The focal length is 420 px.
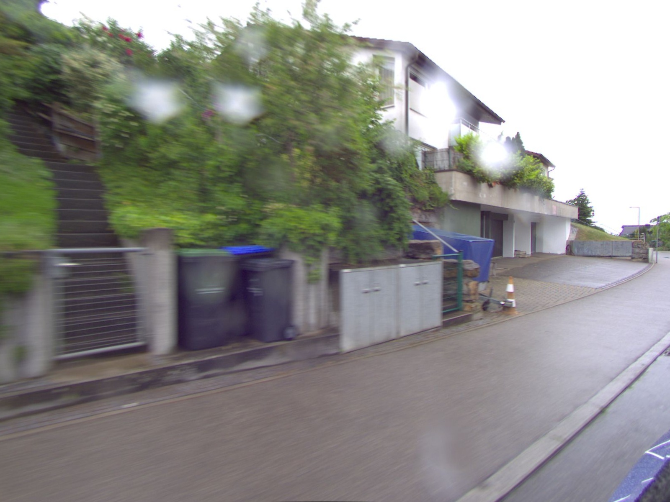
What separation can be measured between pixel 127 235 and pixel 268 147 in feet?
6.66

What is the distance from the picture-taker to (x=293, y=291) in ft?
16.7

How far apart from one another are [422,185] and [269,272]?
8812 mm

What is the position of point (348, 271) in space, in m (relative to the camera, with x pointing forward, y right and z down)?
(5.90, 0.19, 0.28)

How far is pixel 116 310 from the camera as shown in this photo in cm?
439

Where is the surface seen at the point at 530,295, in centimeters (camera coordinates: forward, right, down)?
(1105, 514, 113)

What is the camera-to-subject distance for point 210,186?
17.9 ft

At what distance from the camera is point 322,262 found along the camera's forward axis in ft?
17.5

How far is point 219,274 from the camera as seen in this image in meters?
4.44

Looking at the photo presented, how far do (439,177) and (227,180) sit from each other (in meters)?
8.95

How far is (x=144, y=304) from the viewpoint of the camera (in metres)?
4.01

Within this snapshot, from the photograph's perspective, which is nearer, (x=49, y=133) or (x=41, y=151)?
(x=41, y=151)

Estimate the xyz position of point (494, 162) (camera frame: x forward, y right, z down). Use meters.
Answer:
(13.39, 5.09, -2.71)

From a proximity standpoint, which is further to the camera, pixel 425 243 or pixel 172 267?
pixel 425 243

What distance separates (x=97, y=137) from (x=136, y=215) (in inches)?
122

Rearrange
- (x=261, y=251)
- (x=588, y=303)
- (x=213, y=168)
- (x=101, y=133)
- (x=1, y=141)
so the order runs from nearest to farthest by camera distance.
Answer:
(x=261, y=251), (x=213, y=168), (x=101, y=133), (x=1, y=141), (x=588, y=303)

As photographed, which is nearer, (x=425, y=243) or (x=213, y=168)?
(x=213, y=168)

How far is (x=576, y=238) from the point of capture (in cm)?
3052

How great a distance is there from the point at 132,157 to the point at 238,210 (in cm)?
270

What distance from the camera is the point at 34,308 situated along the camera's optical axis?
3.33 metres

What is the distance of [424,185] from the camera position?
1256cm

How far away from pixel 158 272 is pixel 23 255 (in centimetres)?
162

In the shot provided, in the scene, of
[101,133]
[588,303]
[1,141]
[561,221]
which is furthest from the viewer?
[561,221]
